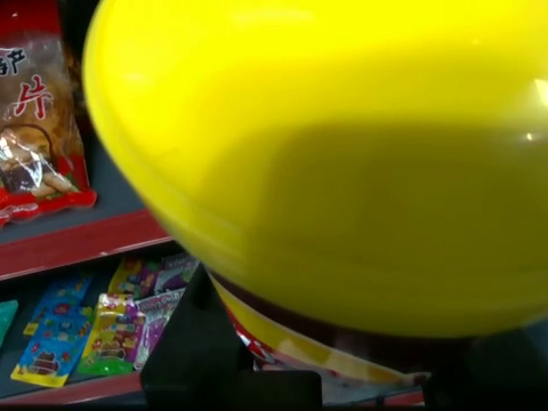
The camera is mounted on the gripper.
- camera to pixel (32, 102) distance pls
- 40.9 centimetres
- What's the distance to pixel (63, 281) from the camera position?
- 85.0 centimetres
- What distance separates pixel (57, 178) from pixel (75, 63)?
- 19.9 centimetres
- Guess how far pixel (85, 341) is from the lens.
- 73.7 centimetres
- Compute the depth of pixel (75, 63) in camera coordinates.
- 50.1 centimetres
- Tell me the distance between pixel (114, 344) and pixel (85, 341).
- 6.8 centimetres
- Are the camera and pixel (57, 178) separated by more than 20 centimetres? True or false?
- true
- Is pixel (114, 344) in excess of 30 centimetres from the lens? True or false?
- true
